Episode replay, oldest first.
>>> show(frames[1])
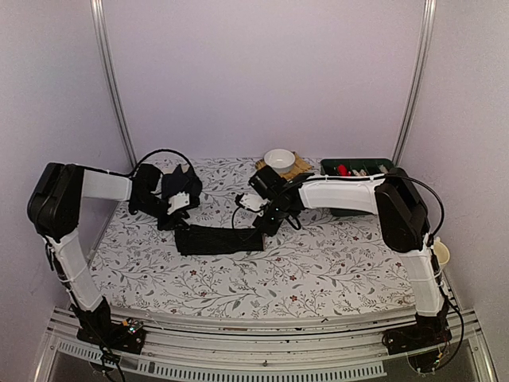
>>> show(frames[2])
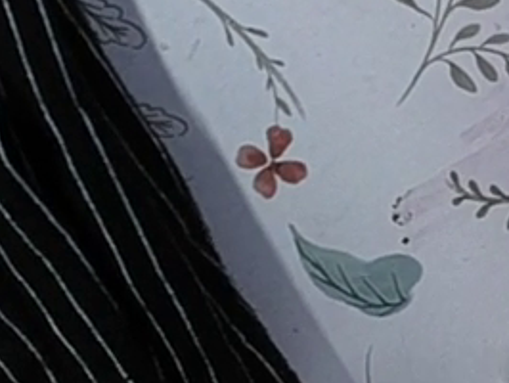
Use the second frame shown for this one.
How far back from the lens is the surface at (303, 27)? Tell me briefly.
I'd say 11.9 centimeters.
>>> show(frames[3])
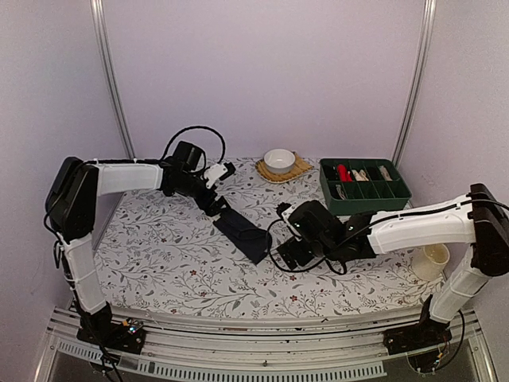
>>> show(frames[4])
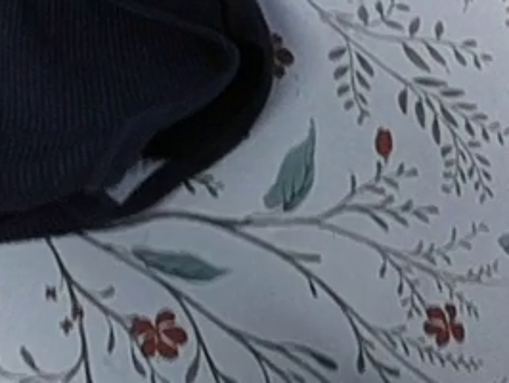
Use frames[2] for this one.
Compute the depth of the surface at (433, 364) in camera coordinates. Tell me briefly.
Somewhere near 12.9 centimeters.
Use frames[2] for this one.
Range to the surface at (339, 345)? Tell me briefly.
12.5 centimeters or so.
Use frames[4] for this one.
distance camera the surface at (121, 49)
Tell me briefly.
Maybe 19.0 centimeters.
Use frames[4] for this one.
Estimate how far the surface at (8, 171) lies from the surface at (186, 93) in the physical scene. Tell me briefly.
The distance is about 5.6 centimeters.
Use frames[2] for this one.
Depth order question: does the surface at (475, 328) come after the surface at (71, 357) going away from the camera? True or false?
True.
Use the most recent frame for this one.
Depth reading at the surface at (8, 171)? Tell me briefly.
I'd say 17.6 centimeters.
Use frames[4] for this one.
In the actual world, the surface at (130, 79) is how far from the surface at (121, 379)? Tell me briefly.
Looks like 8.7 centimeters.
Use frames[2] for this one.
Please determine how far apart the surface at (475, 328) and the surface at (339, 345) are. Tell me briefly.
Straight line: 3.0 centimeters.
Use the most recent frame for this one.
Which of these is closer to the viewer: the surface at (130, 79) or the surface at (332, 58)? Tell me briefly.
The surface at (130, 79) is the nearer one.
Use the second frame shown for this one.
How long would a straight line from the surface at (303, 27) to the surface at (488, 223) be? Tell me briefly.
roughly 5.5 centimeters
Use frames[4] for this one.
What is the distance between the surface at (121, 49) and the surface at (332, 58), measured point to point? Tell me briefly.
Around 7.1 centimeters, point to point.
